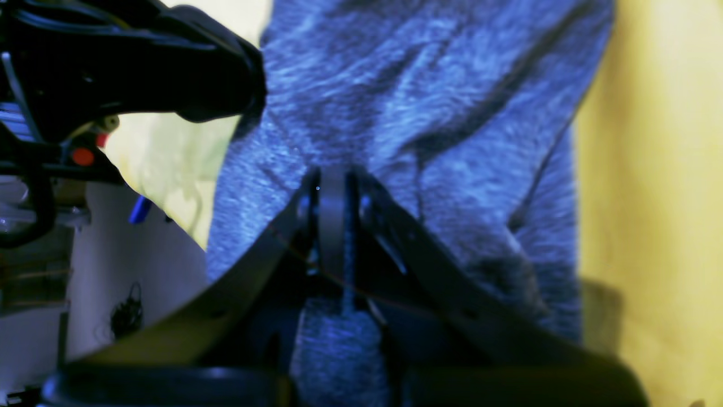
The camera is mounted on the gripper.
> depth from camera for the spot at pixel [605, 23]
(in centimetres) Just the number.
9.2
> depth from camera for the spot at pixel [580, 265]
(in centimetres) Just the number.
10.1
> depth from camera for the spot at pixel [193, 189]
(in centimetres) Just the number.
25.5
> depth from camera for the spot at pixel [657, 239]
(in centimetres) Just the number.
8.8
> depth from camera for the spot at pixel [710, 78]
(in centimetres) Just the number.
7.9
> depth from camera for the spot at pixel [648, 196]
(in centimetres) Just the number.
8.9
